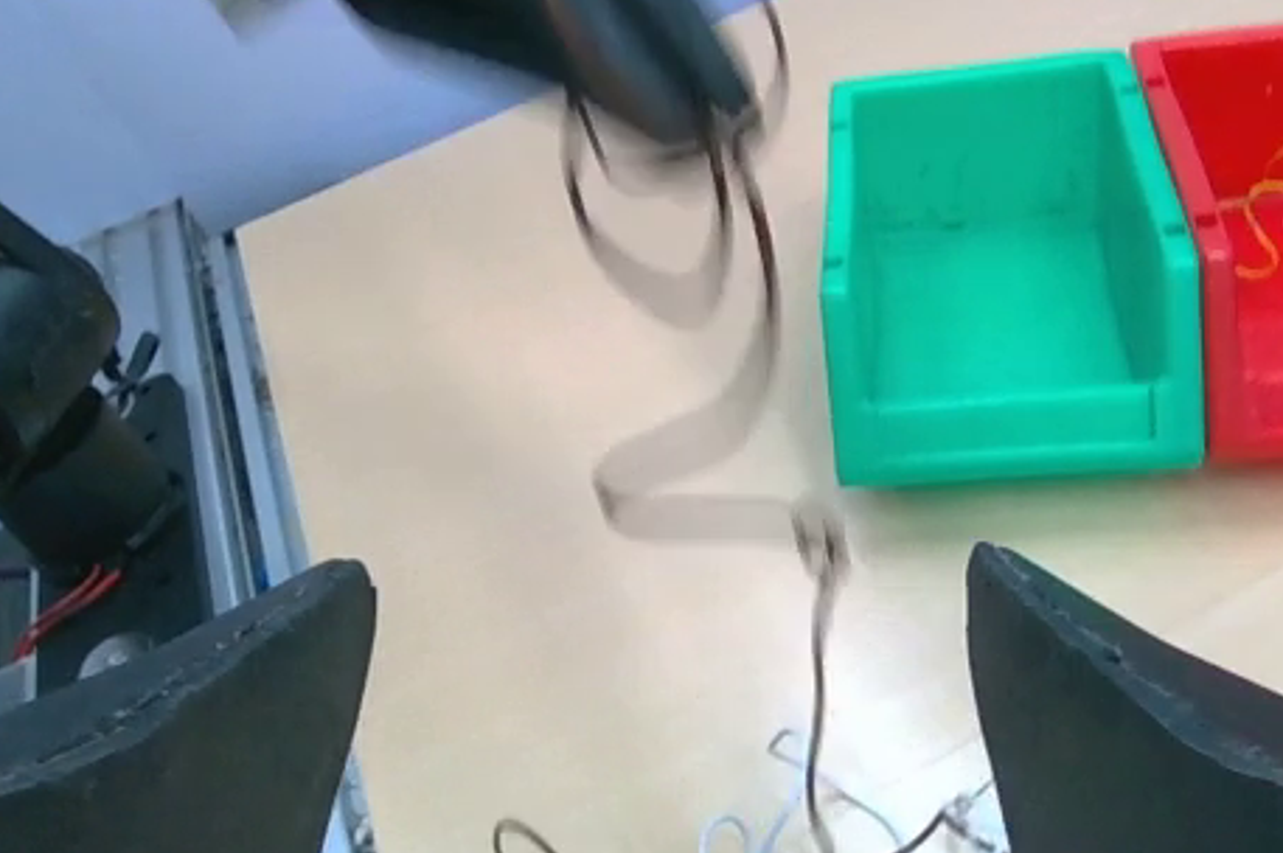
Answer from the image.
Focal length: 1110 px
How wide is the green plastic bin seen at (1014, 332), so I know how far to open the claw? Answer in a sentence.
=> The physical width of the green plastic bin seen at (1014, 332) comes out to 0.119 m.
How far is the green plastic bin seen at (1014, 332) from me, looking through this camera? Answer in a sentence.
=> As far as I can tell, the green plastic bin seen at (1014, 332) is 0.450 m from the camera.
